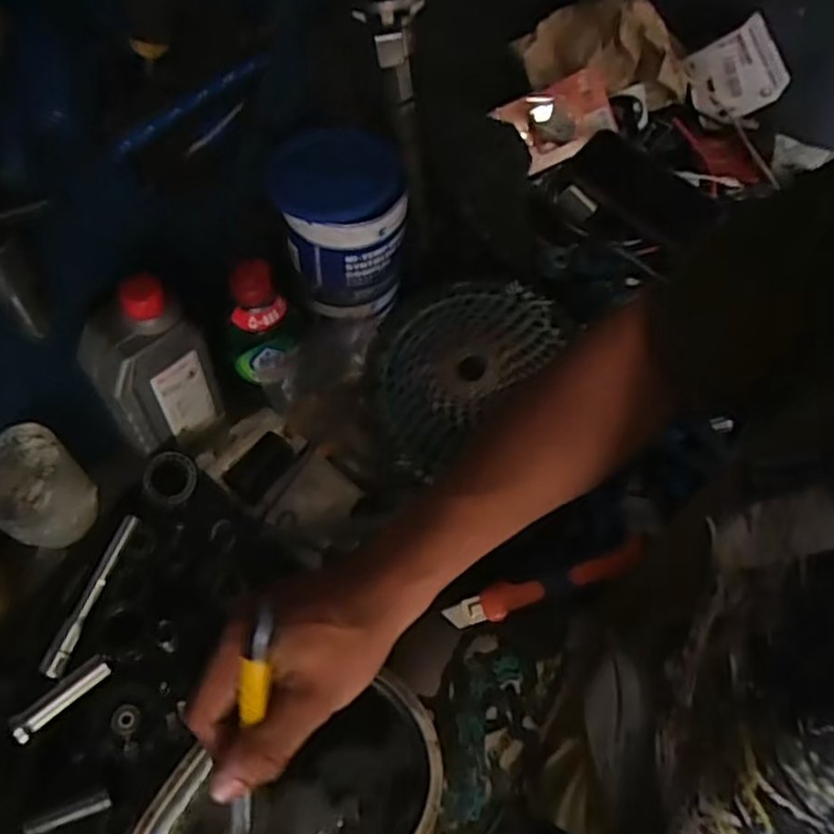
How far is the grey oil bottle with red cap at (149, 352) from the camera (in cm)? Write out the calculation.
Endpoints: (119, 284), (208, 428)
Physical size: about 13.2 cm
Size in the image = sqrt((208 - 119)^2 + (428 - 284)^2) = 169 px
Focal length: about 700 px
Depth = focal length * physical size / size in the image = 700 * 13.2 / 169 = 54.7 cm
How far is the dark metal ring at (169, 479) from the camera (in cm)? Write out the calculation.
Endpoints: (169, 450), (169, 509)
Physical size: about 4.9 cm
Size in the image = 509 - 450 = 59 px
Depth = focal length * physical size / size in the image = 700 * 4.9 / 59 = 58.1 cm
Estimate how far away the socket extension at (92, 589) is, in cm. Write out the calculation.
Endpoints: (128, 515), (47, 678)
Physical size: about 13.9 cm
Size in the image = sqrt((128 - 47)^2 + (678 - 515)^2) = 182 px
Depth = focal length * physical size / size in the image = 700 * 13.9 / 182 = 53.5 cm
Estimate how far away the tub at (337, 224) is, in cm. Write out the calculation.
Endpoints: (337, 129), (337, 318)
Physical size: about 15.7 cm
Size in the image = 318 - 129 = 189 px
Depth = focal length * physical size / size in the image = 700 * 15.7 / 189 = 58.1 cm
